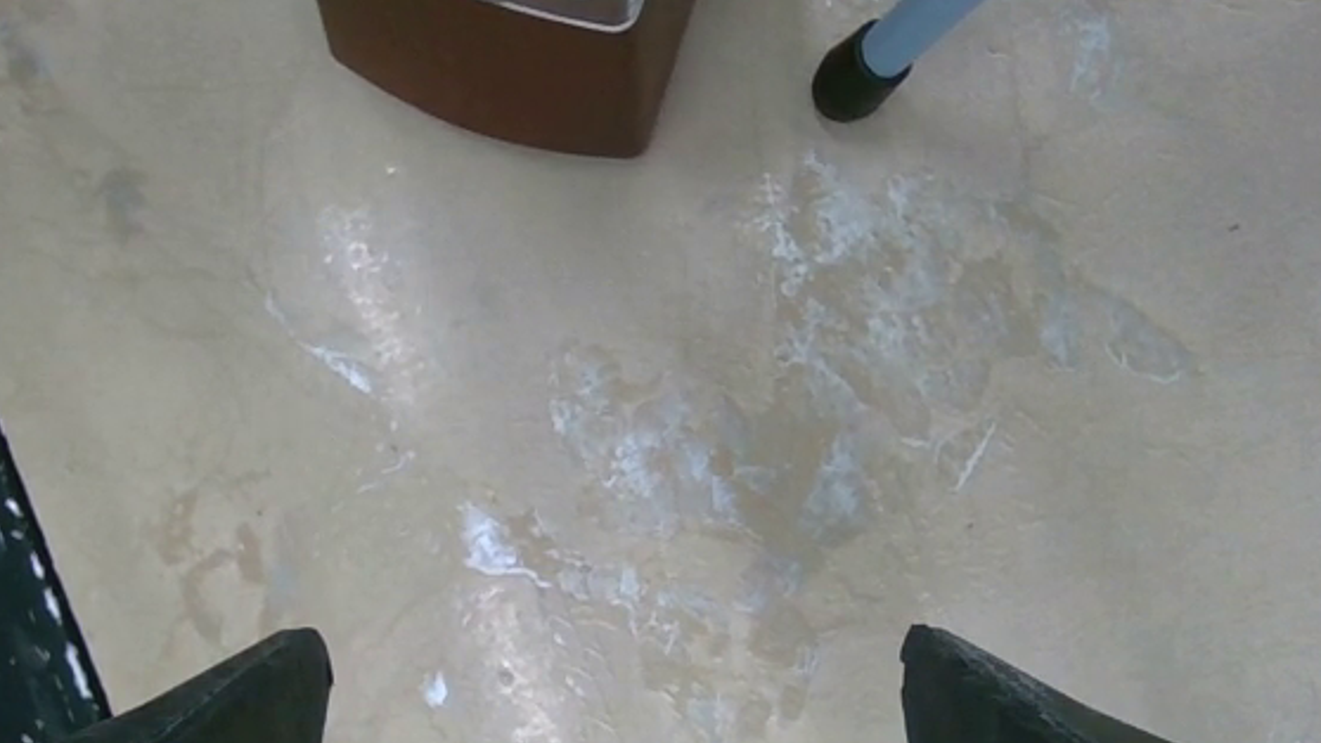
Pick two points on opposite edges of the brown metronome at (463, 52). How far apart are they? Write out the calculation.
Actual size ≈ 9.4 cm
Endpoints: (332, 52), (678, 52)
Size in pixels = 678 − 332 = 346 px
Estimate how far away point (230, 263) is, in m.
0.32
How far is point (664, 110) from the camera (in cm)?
29.0
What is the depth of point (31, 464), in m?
0.33
